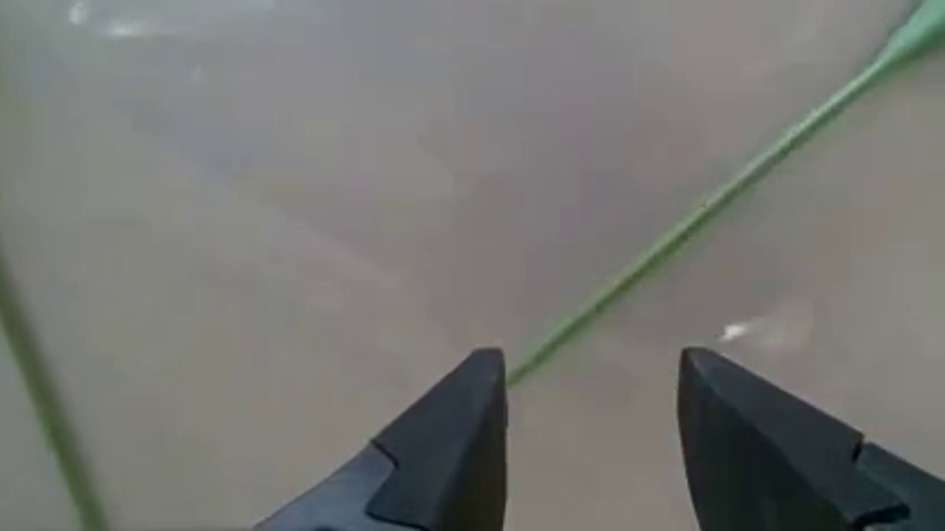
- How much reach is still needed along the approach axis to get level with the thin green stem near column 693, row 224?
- Around 11.0 cm to go.
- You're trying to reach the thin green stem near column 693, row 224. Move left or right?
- I'd say right.
